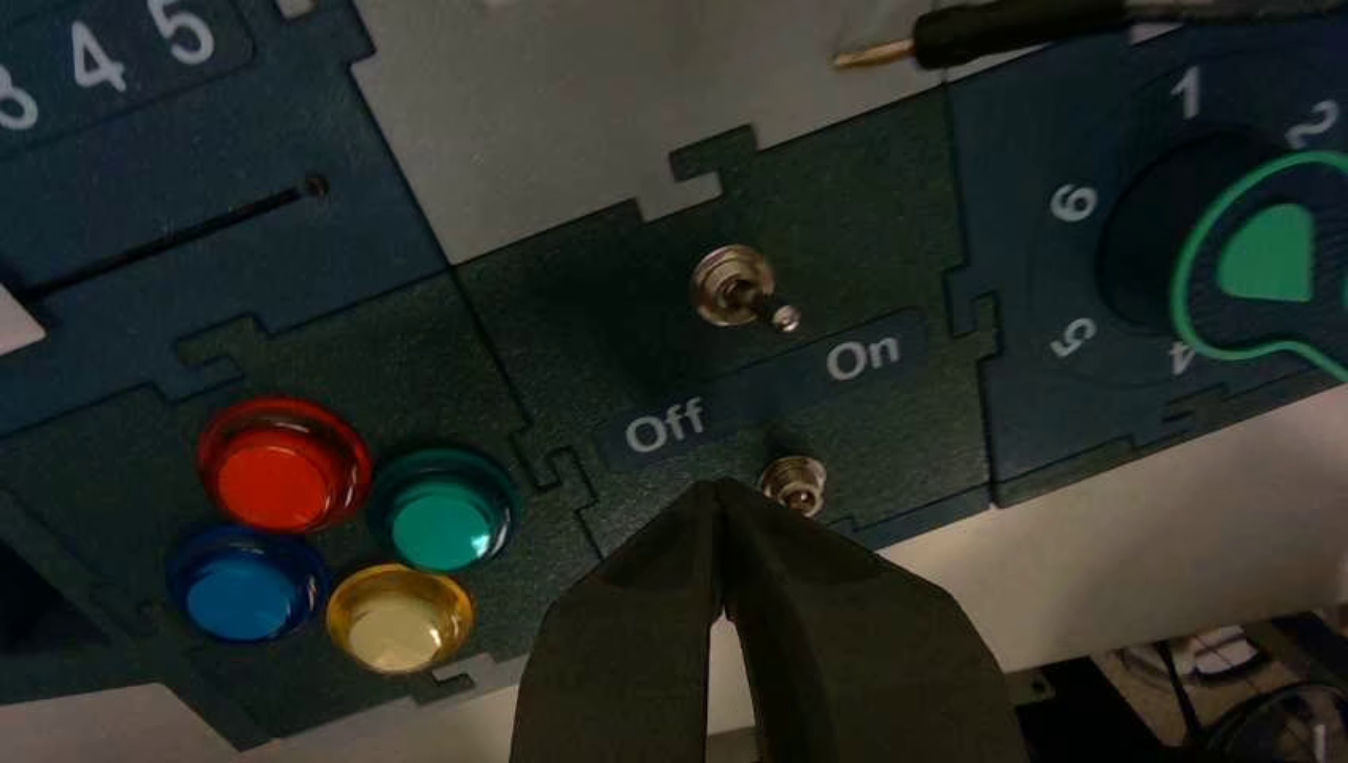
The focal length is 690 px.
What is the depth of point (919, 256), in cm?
14.4
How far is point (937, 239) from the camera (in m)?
0.143
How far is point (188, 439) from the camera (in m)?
0.137
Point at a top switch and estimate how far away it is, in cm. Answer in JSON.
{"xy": [735, 291], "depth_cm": 13.6}
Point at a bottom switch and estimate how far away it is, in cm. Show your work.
Pixel: (795, 480)
Opposite edges: (766, 465), (824, 495)
Size in pixels = sqrt((824 - 766)^2 + (495 - 465)^2) = 65 px
Real size ≈ 1.5 cm
Depth = focal length * real size / size in pixels = 690 * 1.5 / 65 = 15.9 cm
